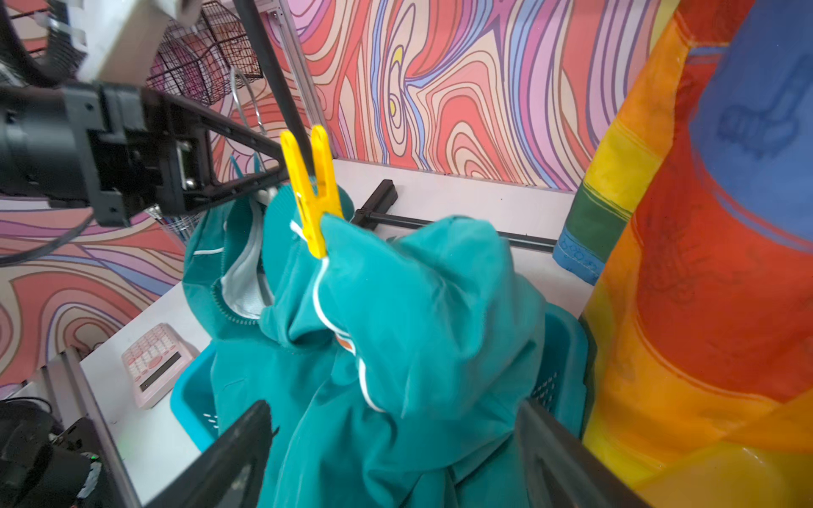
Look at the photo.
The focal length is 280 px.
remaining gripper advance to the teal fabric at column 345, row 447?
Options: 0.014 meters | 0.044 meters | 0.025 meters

0.025 meters

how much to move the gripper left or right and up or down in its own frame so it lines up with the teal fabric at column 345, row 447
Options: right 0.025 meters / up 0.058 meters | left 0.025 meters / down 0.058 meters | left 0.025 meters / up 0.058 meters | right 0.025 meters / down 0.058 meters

left 0.025 meters / down 0.058 meters

